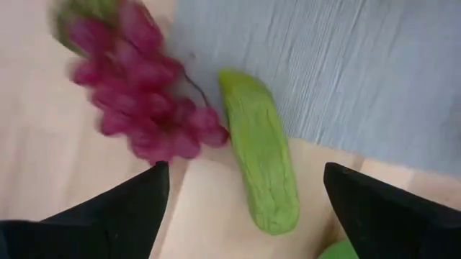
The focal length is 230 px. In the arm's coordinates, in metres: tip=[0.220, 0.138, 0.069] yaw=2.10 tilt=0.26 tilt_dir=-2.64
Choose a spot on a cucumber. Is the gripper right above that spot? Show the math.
Cucumber: pixel (260, 169)
Where the gripper would land: (244, 152)
Error right in the picture ≈ 0.010 m
Error up in the picture ≈ -0.012 m
Picture right, in the arm's axes = (cos(yaw), sin(yaw)) = (cos(2.10), sin(2.10)) = (-0.505, 0.863)
Picture up, in the arm's axes = (-sin(yaw), cos(yaw)) = (-0.863, -0.505)
Move = error right × picture right + error up × picture up = 0.010 × (-0.505, 0.863) + (-0.012) × (-0.863, -0.505) = (0.005, 0.015) m
Goal = tip + move = (0.220, 0.138) + (0.005, 0.015) = (0.225, 0.153) m
Distance to move = √(0.005² + 0.015²) = 0.016 m
Lined up (within 0.02 m)? 0.016 < 0.02, so yes
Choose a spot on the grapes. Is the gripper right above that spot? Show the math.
Grapes: pixel (137, 114)
Where the gripper would land: (244, 152)
Error right in the picture ≈ -0.067 m
Error up in the picture ≈ 0.025 m
Picture right, in the arm's axes = (cos(yaw), sin(yaw)) = (cos(2.10), sin(2.10)) = (-0.505, 0.863)
Picture up, in the arm's axes = (-sin(yaw), cos(yaw)) = (-0.863, -0.505)
Move = error right × picture right + error up × picture up = -0.067 × (-0.505, 0.863) + 0.025 × (-0.863, -0.505) = (0.012, -0.070) m
Goal = tip + move = (0.220, 0.138) + (0.012, -0.070) = (0.232, 0.068) m
Distance to move = √(0.012² + (-0.070)²) = 0.071 m
Lined up (within 0.02 m)? 0.071 ≥ 0.02, so no
